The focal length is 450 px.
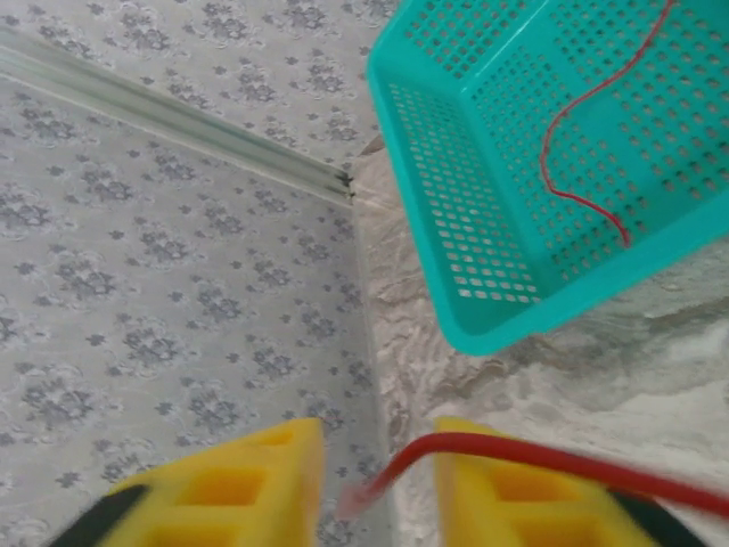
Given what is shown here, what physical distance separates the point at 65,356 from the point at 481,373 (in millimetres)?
358

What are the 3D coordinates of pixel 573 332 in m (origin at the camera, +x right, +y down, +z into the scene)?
(0.151, 0.043, 0.331)

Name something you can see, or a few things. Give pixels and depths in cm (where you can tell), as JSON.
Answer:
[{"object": "red strand", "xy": [545, 150]}, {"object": "teal basket", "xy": [456, 228], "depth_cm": 34.9}]

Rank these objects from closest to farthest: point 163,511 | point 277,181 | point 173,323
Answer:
point 163,511, point 173,323, point 277,181

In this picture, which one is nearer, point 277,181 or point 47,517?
point 47,517

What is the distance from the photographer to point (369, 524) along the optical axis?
47.9cm

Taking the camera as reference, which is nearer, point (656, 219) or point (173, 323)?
point (656, 219)

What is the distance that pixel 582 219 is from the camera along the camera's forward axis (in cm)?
34.1

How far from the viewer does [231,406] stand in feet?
1.471

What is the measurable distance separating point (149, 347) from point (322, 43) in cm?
37.9

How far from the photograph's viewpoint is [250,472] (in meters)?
0.071

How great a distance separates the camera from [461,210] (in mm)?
366

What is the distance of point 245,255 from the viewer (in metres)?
0.546

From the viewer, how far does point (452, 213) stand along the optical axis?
1.176ft

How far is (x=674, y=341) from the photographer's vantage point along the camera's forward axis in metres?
0.278

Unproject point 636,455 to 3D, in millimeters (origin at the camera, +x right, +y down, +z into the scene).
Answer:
(169, 115, 280)

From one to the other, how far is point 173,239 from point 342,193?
0.923 ft

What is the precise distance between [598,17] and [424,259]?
257 mm
